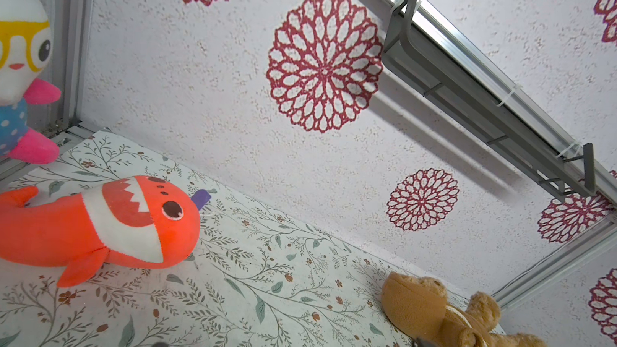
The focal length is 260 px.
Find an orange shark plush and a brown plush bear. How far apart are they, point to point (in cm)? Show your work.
Orange shark plush: at (129, 223), depth ≈ 25.4 cm
Brown plush bear: at (419, 312), depth ≈ 45.0 cm
Difference in the image plane ≈ 41.1 cm
Depth difference = 45.0 - 25.4 = 19.6 cm
Total distance = √(difference in the image plane² + depth difference²) = √(41.1² + 19.6²) = 45.5 cm
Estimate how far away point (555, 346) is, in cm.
68.3
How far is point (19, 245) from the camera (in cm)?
23.5
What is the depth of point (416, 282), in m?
0.486
